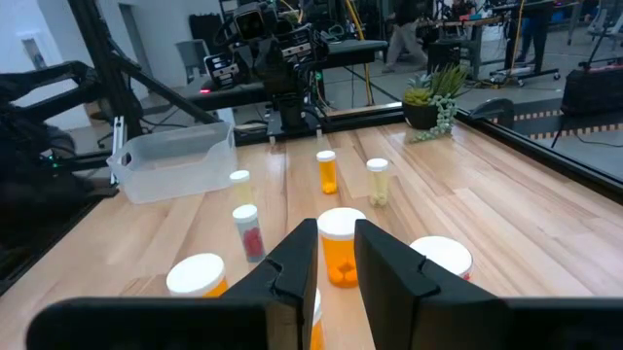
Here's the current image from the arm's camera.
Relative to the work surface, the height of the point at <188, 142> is 6 centimetres.
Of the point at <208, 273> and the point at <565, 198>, the point at <565, 198> is lower.
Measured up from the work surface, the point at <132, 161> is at 4 centimetres.
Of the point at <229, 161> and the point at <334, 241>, the point at <334, 241> is higher.
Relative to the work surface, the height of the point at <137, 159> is 4 centimetres.
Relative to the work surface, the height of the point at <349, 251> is 5 centimetres.
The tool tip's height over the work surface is 17 centimetres.
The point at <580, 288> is 0 centimetres above the work surface.
